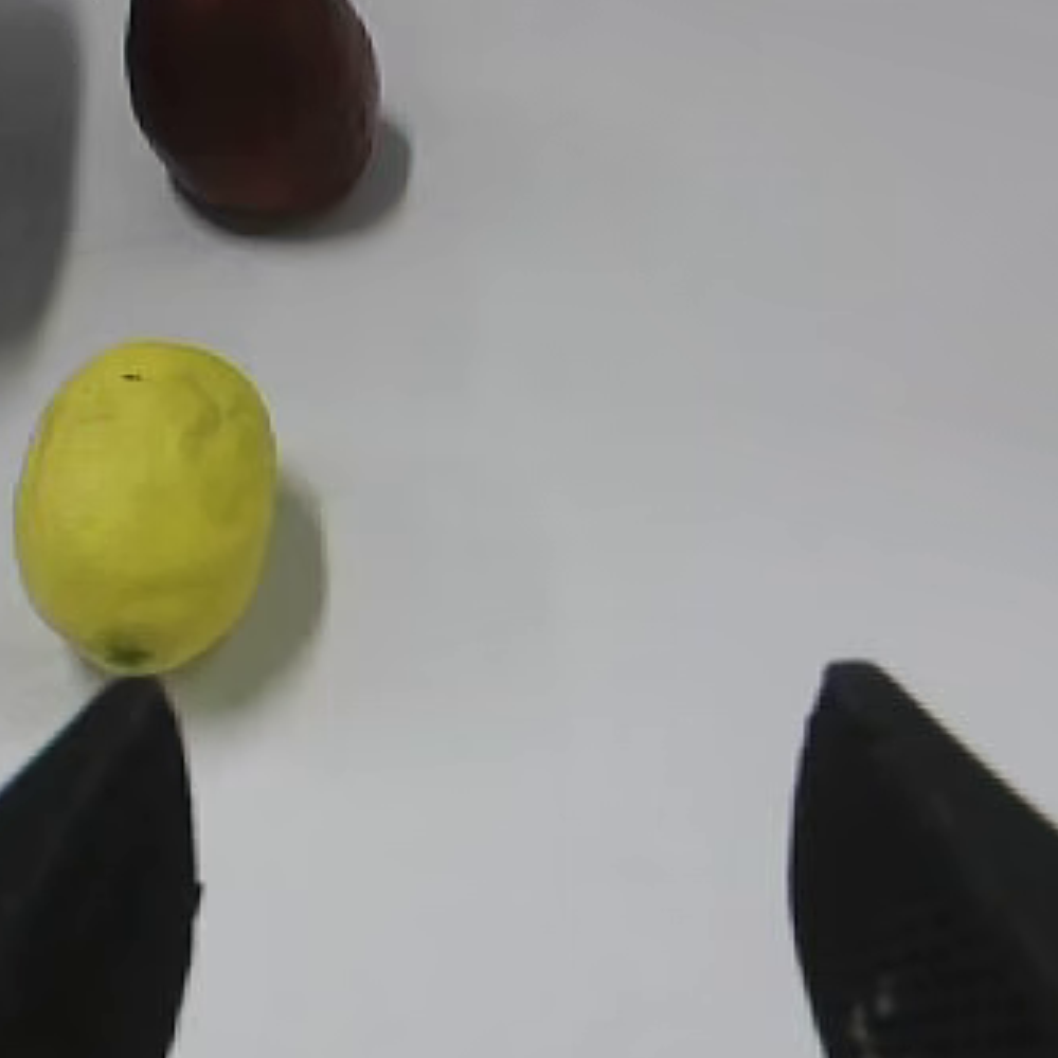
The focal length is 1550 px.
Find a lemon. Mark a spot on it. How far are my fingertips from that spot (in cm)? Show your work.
Where the fingertips would meet: at (503, 803), depth ≈ 12.1 cm
Lemon: at (147, 497), depth ≈ 30.6 cm
Ahead = object depth − fingertip depth = 30.6 − 12.1 = 18.5 cm
Right of the fingertips ≈ -7.2 cm
Down from the fingertips ≈ -2.1 cm
Total distance = √(ahead² + right² + down²) = √(18.5² + (-7.2)² + (-2.1)²) = 20.0 cm
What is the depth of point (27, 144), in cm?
44.3
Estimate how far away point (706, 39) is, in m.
0.470
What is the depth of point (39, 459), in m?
0.317
